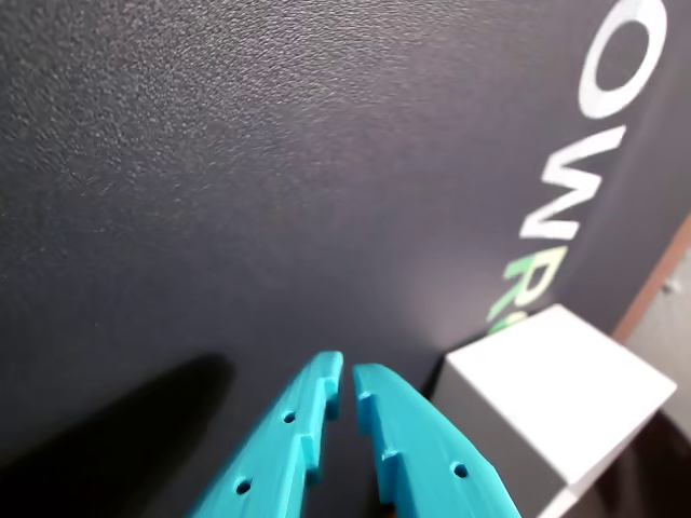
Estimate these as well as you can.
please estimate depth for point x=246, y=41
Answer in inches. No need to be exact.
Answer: It's about 3 in away.
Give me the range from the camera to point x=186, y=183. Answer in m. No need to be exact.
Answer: About 0.09 m.
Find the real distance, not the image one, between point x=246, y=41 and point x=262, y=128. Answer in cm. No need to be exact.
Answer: Close to 2 cm.
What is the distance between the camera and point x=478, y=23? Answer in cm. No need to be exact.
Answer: I'd estimate 11 cm.
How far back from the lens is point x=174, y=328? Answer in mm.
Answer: Depth: 112 mm.
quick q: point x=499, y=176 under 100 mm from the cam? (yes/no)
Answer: No
